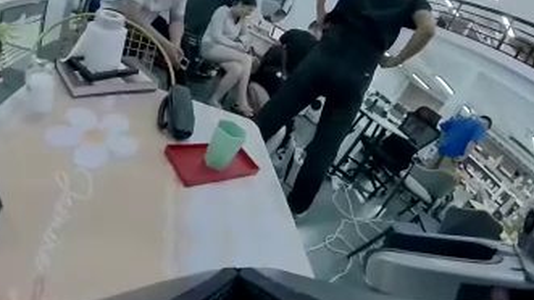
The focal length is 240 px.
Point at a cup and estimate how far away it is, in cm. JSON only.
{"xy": [225, 144], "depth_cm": 46.9}
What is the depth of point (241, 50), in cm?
220.5
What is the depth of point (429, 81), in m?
3.926
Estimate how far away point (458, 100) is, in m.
3.497
